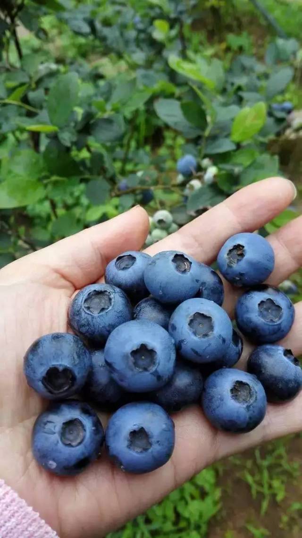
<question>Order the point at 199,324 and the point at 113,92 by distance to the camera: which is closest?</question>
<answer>the point at 199,324</answer>
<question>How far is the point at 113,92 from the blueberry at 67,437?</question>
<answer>4.6 in</answer>
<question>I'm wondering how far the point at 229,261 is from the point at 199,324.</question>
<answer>1.2 in</answer>
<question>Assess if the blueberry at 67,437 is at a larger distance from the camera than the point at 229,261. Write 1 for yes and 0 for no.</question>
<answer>0</answer>
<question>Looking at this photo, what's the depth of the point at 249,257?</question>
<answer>8.4 in</answer>
